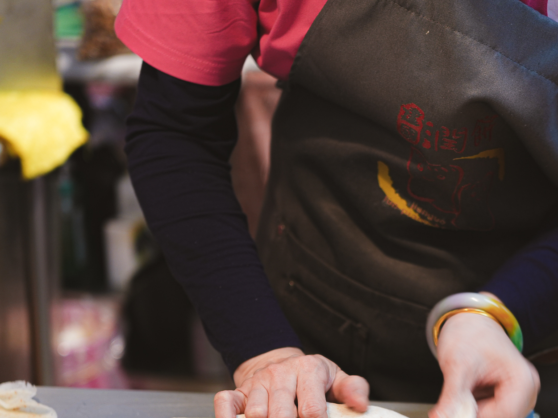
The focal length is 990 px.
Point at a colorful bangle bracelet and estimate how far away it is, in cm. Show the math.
Pixel: (472, 307)
Endpoints: (429, 314), (518, 321)
Span in the image = √((518 - 429)² + (321 - 314)²) = 89 px
True span ≈ 6.8 cm
Depth = focal length · true span / span in the image = 990 · 6.8 / 89 = 75.6 cm
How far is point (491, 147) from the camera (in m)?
0.743
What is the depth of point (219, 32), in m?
0.723
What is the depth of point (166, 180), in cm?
76.9
